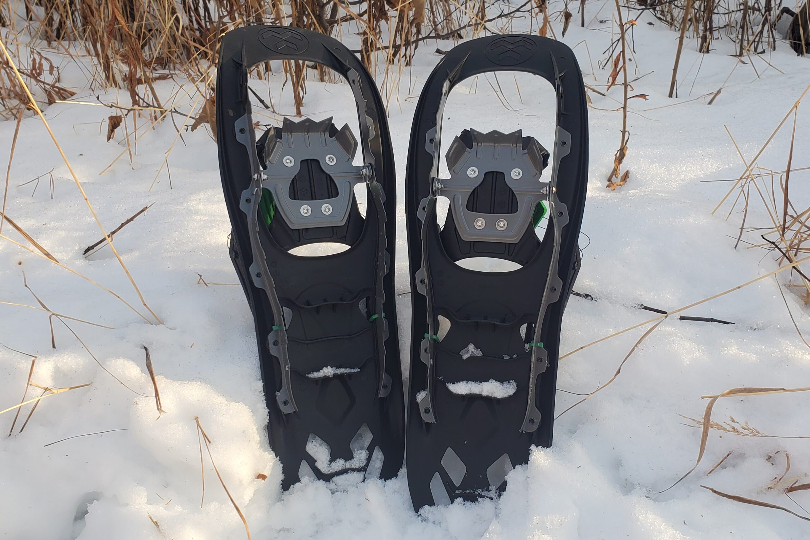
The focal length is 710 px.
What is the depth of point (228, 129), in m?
0.881
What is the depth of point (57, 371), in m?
0.817
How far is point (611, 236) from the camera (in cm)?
102.3
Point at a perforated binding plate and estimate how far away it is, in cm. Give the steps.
Location: (495, 160)
Endpoints: (482, 239), (505, 133)
Size in pixels = √((505 - 482)² + (239 - 133)²) = 108 px
Real size ≈ 13.3 cm
Depth = focal length · real size / size in pixels = 710 · 13.3 / 108 = 87.4 cm
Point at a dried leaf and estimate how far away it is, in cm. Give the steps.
Location: (708, 418)
Endpoints: (659, 491), (753, 388)
Size in pixels = √((753 - 659)² + (491 - 388)²) = 139 px
Real size ≈ 14.1 cm
Depth = focal length · real size / size in pixels = 710 · 14.1 / 139 = 72.0 cm
